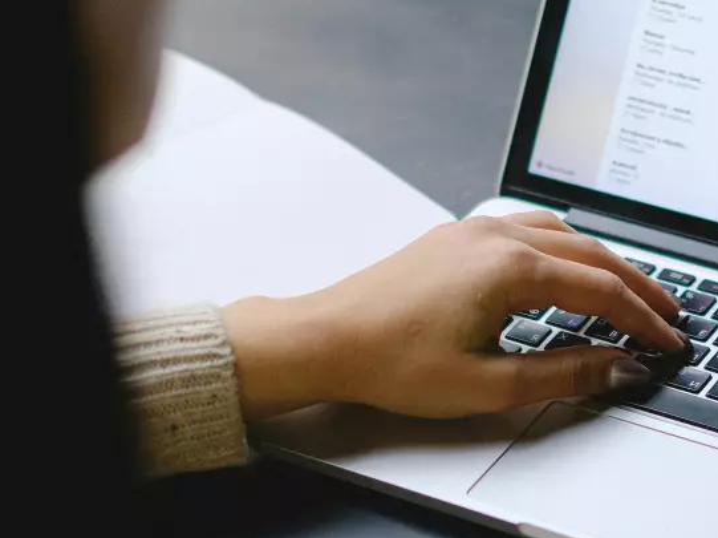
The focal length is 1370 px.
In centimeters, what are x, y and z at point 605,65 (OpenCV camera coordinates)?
(16, -13, 87)

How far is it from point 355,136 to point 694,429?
1.37 ft

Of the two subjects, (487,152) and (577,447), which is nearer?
(577,447)

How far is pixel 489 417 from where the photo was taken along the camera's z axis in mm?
747

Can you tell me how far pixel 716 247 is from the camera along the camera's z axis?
0.87 m

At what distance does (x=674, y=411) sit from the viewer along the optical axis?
0.74m

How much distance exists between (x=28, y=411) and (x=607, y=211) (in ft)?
2.12

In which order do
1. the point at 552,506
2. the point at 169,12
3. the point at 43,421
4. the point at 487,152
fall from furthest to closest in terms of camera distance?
the point at 487,152, the point at 552,506, the point at 169,12, the point at 43,421

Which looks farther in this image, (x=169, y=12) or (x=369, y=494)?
(x=369, y=494)

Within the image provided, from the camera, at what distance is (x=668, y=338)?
77 cm

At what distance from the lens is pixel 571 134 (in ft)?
2.91

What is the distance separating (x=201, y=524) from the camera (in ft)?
2.31

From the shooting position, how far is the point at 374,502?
0.71 meters

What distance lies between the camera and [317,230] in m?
0.92

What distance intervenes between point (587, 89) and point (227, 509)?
362mm

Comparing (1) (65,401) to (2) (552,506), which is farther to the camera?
(2) (552,506)

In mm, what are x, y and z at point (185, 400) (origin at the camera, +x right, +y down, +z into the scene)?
(-92, 70, 731)

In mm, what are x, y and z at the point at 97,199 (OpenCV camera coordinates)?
(-57, -15, 305)

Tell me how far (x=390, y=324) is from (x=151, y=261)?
21 cm

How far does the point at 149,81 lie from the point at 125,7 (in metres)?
0.05

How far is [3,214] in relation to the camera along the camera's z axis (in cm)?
27

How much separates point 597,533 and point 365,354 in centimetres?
16

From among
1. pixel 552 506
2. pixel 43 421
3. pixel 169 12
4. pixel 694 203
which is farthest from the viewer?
pixel 694 203
